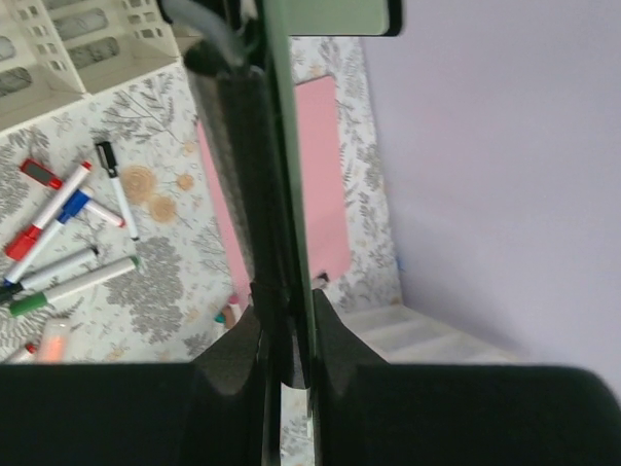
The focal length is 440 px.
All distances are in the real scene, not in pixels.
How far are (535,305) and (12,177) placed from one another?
2.217 ft

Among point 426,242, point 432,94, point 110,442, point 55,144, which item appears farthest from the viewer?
point 426,242

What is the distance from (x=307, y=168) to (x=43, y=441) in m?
0.59

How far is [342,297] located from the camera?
75.1cm

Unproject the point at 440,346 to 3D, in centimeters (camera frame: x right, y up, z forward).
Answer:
(21.0, -18.3, 71.8)

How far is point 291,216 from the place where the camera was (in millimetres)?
75

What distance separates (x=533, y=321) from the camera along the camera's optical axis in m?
0.68

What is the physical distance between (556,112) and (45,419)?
21.80 inches

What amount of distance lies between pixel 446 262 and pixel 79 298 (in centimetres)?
55.7

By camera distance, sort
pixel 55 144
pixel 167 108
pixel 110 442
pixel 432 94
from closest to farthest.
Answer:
pixel 110 442 < pixel 55 144 < pixel 167 108 < pixel 432 94

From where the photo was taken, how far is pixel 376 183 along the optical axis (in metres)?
0.73

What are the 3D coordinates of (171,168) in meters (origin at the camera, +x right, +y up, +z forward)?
(-0.148, 0.069, 0.468)

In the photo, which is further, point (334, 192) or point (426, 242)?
point (426, 242)

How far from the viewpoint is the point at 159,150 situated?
45.4 cm

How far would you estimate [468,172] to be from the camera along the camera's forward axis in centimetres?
61.2

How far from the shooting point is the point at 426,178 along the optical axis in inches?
26.57

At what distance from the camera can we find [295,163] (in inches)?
2.72

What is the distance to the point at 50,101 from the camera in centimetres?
33.5

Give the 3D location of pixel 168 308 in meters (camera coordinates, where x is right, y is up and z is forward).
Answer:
(-0.166, -0.087, 0.511)

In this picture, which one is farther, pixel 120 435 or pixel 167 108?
pixel 167 108

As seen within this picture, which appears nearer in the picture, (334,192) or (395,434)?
(395,434)

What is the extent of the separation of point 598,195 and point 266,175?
548 millimetres

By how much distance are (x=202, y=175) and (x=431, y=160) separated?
33.7 centimetres
